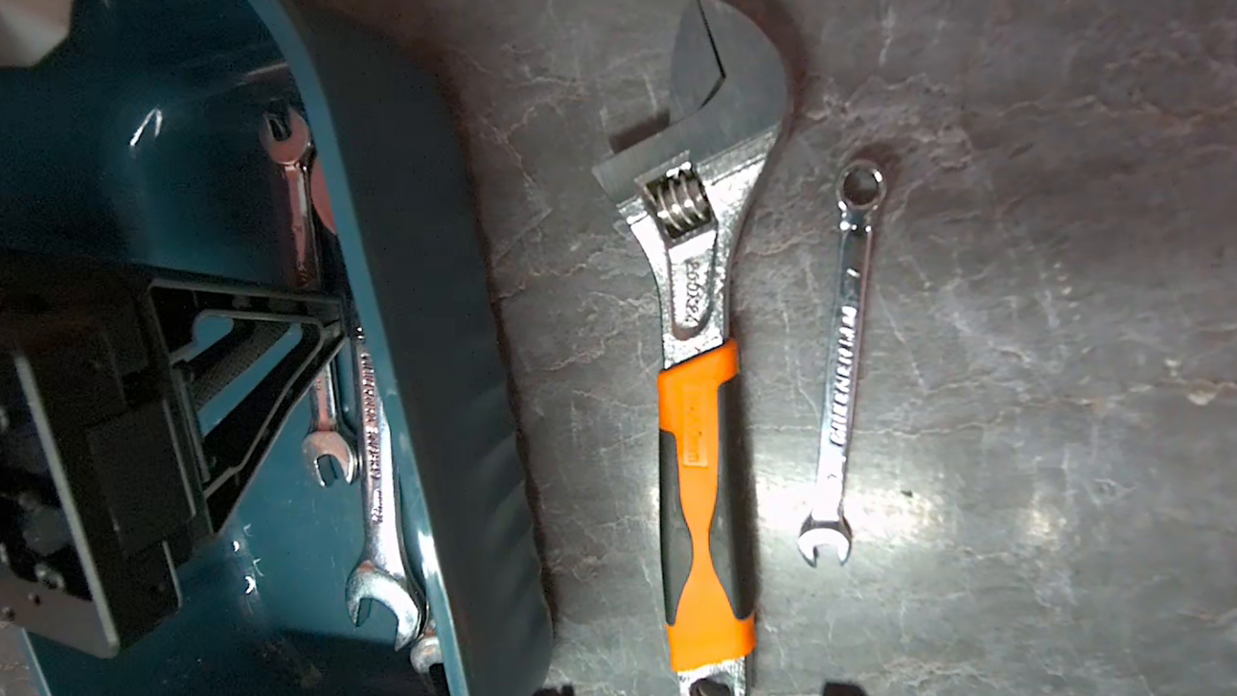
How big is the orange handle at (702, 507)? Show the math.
Physical size ≈ 9.2 cm
Edges: (693, 358), (713, 663)
Size in pixels = √((713 − 693)² + (663 − 358)²) = 306 px
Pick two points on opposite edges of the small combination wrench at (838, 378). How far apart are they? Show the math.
Physical size ≈ 11.0 cm
Edges: (822, 560), (859, 161)
Size in pixels = √((859 − 822)² + (560 − 161)²) = 401 px
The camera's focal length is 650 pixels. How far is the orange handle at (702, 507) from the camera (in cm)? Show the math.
Distance from the camera = focal length × physical size / size in pixels = 650 × 9.2 / 306 = 19.5 cm
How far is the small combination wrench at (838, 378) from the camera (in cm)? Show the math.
Distance from the camera = focal length × physical size / size in pixels = 650 × 11.0 / 401 = 17.8 cm
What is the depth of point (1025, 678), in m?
0.19
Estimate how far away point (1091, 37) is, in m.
0.15
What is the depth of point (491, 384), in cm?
19.3
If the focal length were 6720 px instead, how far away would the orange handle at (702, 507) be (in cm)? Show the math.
Distance from the camera = focal length × physical size / size in pixels = 6720 × 9.2 / 306 = 202.0 cm
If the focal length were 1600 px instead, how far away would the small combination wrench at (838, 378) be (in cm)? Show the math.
Distance from the camera = focal length × physical size / size in pixels = 1600 × 11.0 / 401 = 43.9 cm
